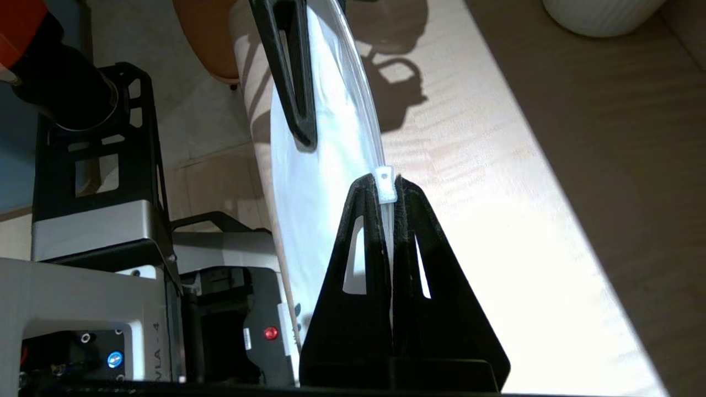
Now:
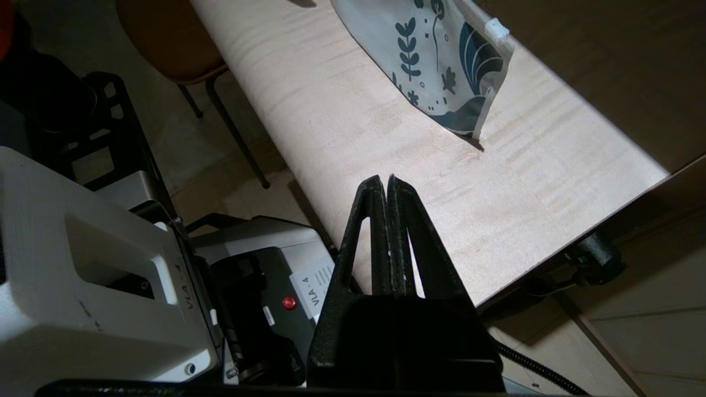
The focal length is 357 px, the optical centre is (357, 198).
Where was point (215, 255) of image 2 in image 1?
[209, 259]
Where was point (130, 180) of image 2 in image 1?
[130, 207]
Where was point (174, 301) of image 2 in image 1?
[141, 375]
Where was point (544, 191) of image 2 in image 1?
out of view
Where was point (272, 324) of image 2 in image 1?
[249, 348]
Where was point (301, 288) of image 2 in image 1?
[286, 320]
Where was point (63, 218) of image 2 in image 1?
[21, 328]
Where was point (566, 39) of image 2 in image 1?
[662, 276]
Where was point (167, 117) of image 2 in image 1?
[201, 80]
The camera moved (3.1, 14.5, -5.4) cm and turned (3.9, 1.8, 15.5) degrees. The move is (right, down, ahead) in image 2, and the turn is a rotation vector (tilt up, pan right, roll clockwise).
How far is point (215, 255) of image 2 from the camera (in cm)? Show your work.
Match in image 1: (209, 259)
Lens distortion: small
Without the rotation = (209, 259) rotated by (-3.9, -1.8, -15.5) degrees = (219, 325)
Disparity in y = 325 - 255 = 70 px
Pixels from centre = 325 - 198 = 127 px
Depth = (focal length × move down - pixels from centre × move ahead) / disparity = (357 × 14.5 - 127 × (-5.4)) / 70 = (5176.5 - (-685.8)) / 70 = 5862.3 / 70 = 83.7 cm
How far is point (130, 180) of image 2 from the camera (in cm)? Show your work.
Match in image 1: (130, 207)
Lens distortion: small
Without the rotation = (130, 207) rotated by (-3.9, -1.8, -15.5) degrees = (126, 295)
Disparity in y = 295 - 180 = 115 px
Pixels from centre = 295 - 198 = 97 px
Depth = (focal length × move down - pixels from centre × move ahead) / disparity = (357 × 14.5 - 97 × (-5.4)) / 115 = (5176.5 - (-523.8)) / 115 = 5700.3 / 115 = 49.6 cm
